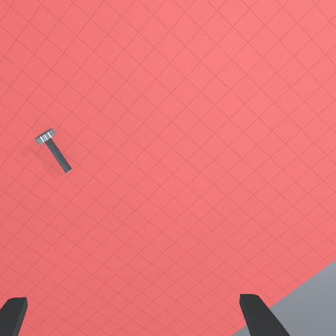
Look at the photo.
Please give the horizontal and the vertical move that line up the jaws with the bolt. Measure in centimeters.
left: 4.6 cm, up: 0.8 cm

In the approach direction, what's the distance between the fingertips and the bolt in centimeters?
~11.3 cm

